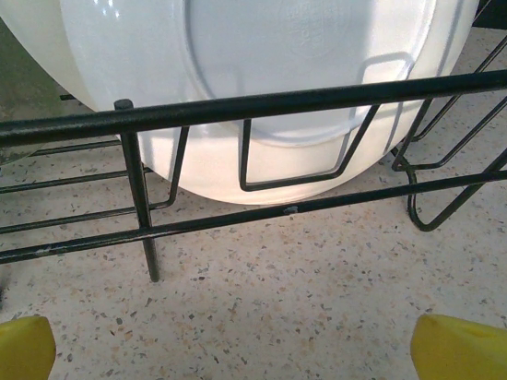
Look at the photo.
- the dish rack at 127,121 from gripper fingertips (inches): 2.3
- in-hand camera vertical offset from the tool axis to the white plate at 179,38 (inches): up 2.6
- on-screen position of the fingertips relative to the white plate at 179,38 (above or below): below
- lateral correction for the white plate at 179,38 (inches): left 0.8
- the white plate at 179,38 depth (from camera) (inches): 5.5
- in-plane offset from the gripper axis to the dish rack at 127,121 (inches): left 0.9 / up 2.1
